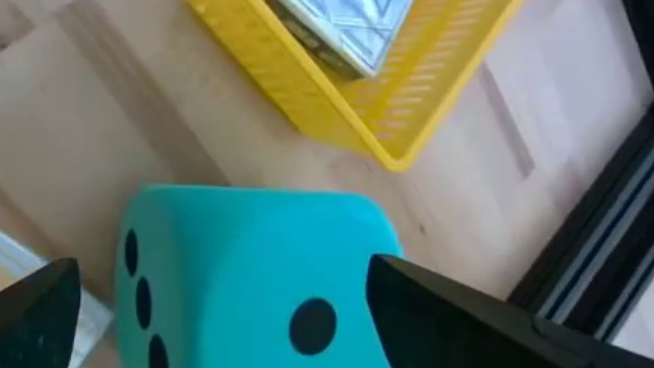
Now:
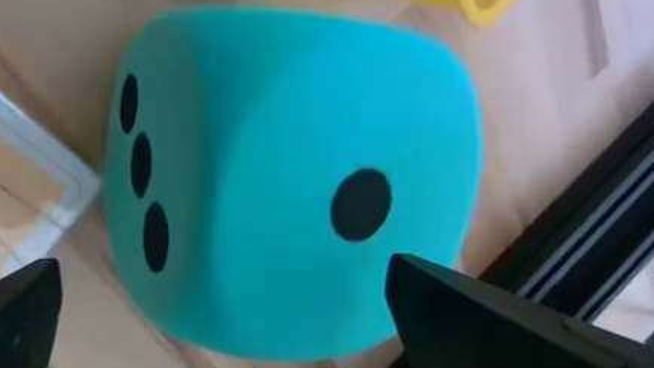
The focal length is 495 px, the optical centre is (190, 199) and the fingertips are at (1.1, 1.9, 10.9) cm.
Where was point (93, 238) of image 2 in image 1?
[107, 363]
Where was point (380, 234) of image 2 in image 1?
[332, 347]
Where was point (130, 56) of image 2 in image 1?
[130, 215]
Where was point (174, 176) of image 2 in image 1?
[170, 314]
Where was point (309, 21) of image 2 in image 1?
[259, 196]
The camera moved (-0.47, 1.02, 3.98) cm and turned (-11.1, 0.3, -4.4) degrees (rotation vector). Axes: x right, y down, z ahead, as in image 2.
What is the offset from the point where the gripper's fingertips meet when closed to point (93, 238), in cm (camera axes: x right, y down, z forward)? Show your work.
In image 1: (107, 363)
Lens distortion: small
Corrected for the turn = (107, 363) rotated by (11.1, -0.3, 4.4) degrees = (100, 255)
Disparity in y = 255 − 238 = 17 px
Pixels from centre = 255 − 199 = 56 px
Depth = (focal length × move down − pixels from centre × move ahead) / disparity = (495 × 1.02 − 56 × 3.98) / 17 = (504.9 − 222.88) / 17 = 282.02 / 17 = 16.6 cm
Right of the camera = (x − centre x) × depth / focal length = (93 − 190) × 16.6 / 495 = -3.3 cm
Down from the camera = (y − centre y) × depth / focal length = (238 − 199) × 16.6 / 495 = 1.3 cm
Offset = (right, down, depth) − fingertips = (-3.3, 1.3, 16.6) − (1.1, 1.9, 10.9) = (-4.4, -0.6, 5.7) cm
Would closing now pinch that exact spot? no
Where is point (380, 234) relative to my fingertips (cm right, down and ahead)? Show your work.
In image 1: (332, 347)
Lens distortion: small
Corrected for the turn = (332, 347) rotated by (11.1, -0.3, 4.4) degrees = (316, 257)
Disparity in x = 316 − 380 = -64 px
Pixels from centre = 316 − 190 = 126 px
Depth = (focal length × move right − pixels from centre × move ahead) / disparity = (495 × (-0.47) − 126 × 3.98) / (-64) = (-232.65 − 501.48) / (-64) = -734.13 / (-64) = 11.5 cm
Right of the camera = (x − centre x) × depth / focal length = (380 − 190) × 11.5 / 495 = 4.4 cm
Down from the camera = (y − centre y) × depth / focal length = (234 − 199) × 11.5 / 495 = 0.8 cm
Offset = (right, down, depth) − fingertips = (4.4, 0.8, 11.5) − (1.1, 1.9, 10.9) = (3.3, -1.1, 0.6) cm
Would closing now pinch that exact spot? maybe
